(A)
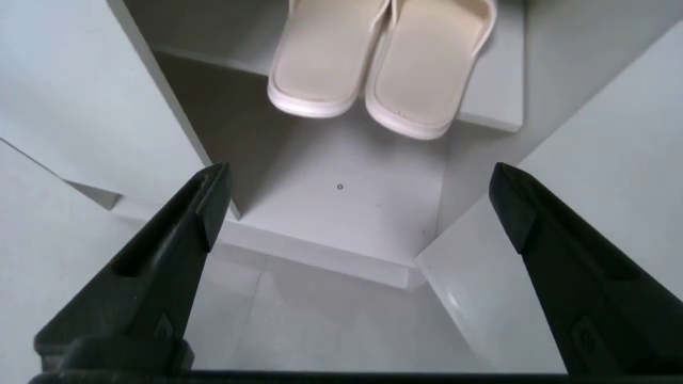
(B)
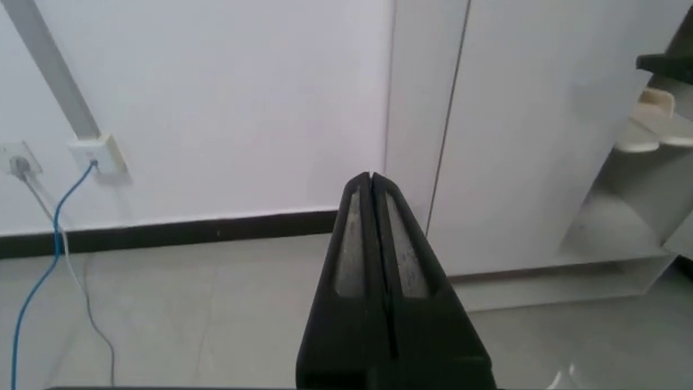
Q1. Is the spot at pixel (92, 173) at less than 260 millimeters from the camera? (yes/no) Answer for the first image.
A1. no

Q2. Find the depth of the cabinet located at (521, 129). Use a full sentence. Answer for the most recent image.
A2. The camera depth at the cabinet located at (521, 129) is 424 millimeters.

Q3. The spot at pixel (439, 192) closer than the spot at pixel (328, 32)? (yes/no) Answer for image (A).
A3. no

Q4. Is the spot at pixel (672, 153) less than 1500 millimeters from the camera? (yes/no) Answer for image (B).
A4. yes

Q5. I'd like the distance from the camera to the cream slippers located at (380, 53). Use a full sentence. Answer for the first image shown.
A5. Judging by eye, the cream slippers located at (380, 53) are 257 millimeters from the camera.

